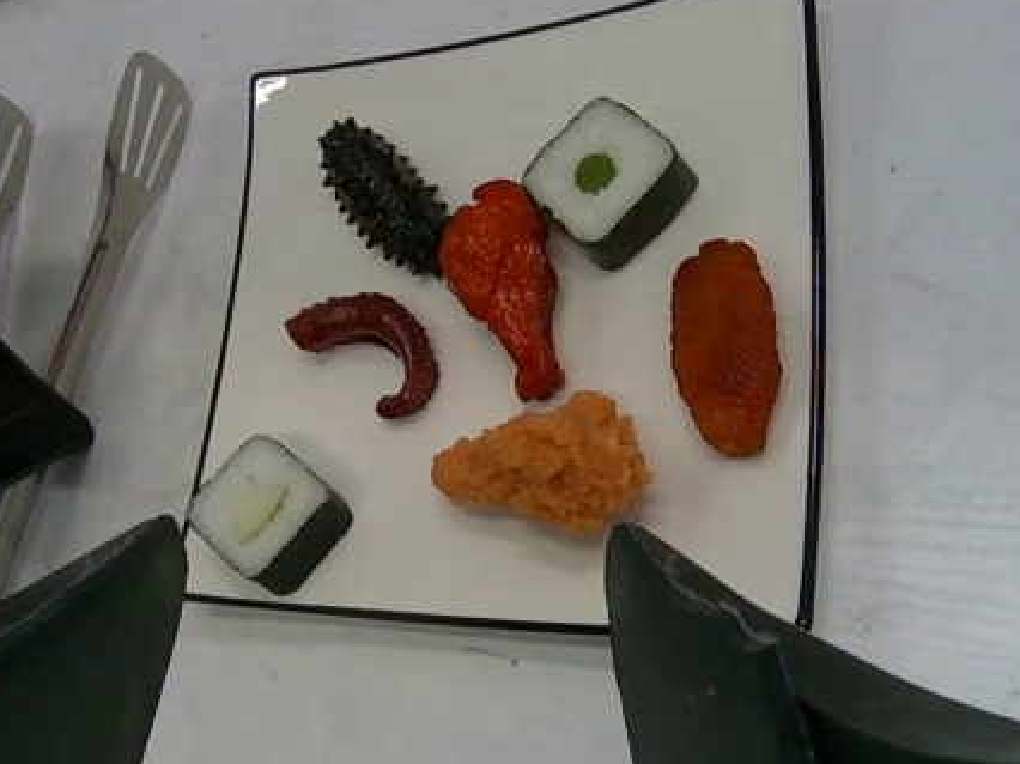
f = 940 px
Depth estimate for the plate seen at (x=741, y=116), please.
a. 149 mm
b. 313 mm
b
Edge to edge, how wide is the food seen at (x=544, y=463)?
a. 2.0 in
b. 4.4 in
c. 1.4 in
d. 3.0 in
c
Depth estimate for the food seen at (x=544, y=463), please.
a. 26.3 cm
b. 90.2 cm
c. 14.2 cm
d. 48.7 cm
a
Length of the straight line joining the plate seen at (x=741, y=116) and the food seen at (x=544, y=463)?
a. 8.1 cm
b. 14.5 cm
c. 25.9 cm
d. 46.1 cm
b
